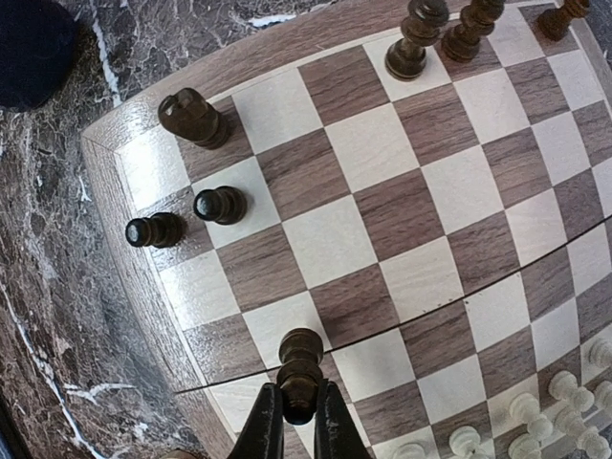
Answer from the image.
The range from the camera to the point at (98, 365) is 17.5 cm.
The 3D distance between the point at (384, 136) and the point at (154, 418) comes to 20.9 cm.
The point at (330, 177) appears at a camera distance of 13.0 cm.
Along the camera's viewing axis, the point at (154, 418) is 17.3 cm out.
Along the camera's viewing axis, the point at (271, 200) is 13.3 cm out.
